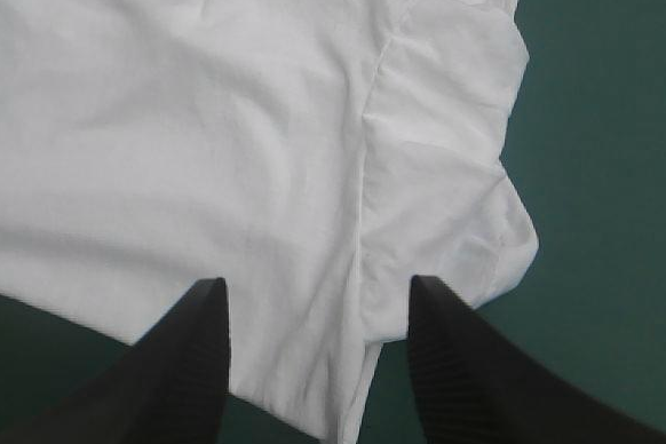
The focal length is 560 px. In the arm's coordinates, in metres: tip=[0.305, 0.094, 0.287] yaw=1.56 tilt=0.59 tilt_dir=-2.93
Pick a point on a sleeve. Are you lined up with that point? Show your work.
Sleeve: pixel (442, 212)
Where the gripper would land: (356, 302)
Offset right in the image ≈ 0.047 m
Offset up in the image ≈ 0.050 m
Image right, in the arm's axes = (cos(yaw), sin(yaw)) = (cos(1.56), sin(1.56)) = (0.011, 1.000)
Image up, in the arm's axes = (-sin(yaw), cos(yaw)) = (-1.000, 0.011)
Move = offset right * image right + offset up * image up = 0.047 * (0.011, 1.000) + 0.050 * (-1.000, 0.011) = (-0.049, 0.048) m
New position = tip + move = (0.305, 0.094) + (-0.049, 0.048) = (0.256, 0.142) m
Distance to move = sqrt((-0.049)^2 + 0.048^2) = 0.069 m
Lined up (within 0.02 m)? 0.069 >= 0.02, so no
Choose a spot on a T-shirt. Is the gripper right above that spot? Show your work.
T-shirt: pixel (264, 104)
Where the gripper would land: (356, 302)
Offset right in the image ≈ -0.056 m
Offset up in the image ≈ 0.115 m
Image right, in the arm's axes = (cos(yaw), sin(yaw)) = (cos(1.56), sin(1.56)) = (0.011, 1.000)
Image up, in the arm's axes = (-sin(yaw), cos(yaw)) = (-1.000, 0.011)
Move = offset right * image right + offset up * image up = -0.056 * (0.011, 1.000) + 0.115 * (-1.000, 0.011) = (-0.116, -0.055) m
New position = tip + move = (0.305, 0.094) + (-0.116, -0.055) = (0.189, 0.039) m
Distance to move = sqrt((-0.116)^2 + (-0.055)^2) = 0.128 m
Lined up (within 0.02 m)? 0.128 >= 0.02, so no
